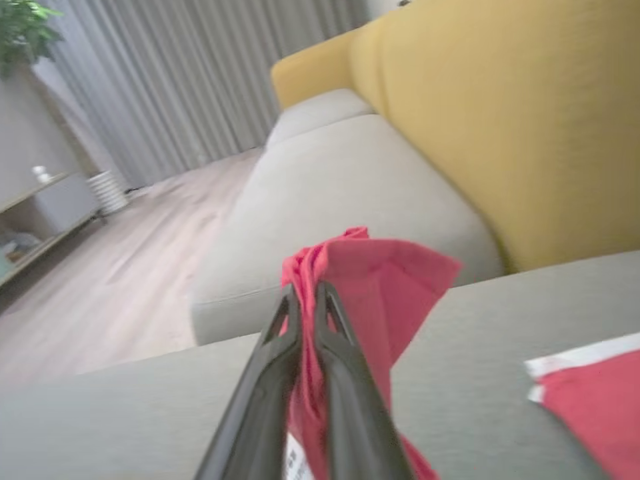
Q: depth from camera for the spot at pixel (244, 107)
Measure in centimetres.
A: 341
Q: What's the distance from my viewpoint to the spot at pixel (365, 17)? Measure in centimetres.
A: 309
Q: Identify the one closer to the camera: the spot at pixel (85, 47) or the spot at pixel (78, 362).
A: spot at pixel (78, 362)
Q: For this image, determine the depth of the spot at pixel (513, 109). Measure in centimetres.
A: 46
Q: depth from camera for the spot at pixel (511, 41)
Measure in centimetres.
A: 44
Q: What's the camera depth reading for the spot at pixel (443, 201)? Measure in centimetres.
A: 60
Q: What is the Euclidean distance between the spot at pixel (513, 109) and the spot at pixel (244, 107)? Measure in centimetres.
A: 334
